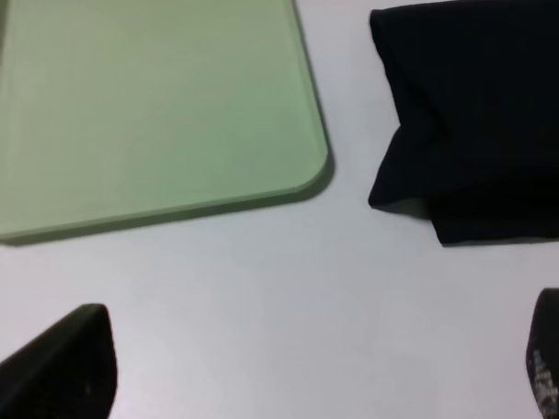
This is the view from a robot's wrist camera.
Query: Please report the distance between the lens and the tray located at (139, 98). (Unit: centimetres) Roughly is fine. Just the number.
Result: 45
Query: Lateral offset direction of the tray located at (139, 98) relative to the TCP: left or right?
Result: left
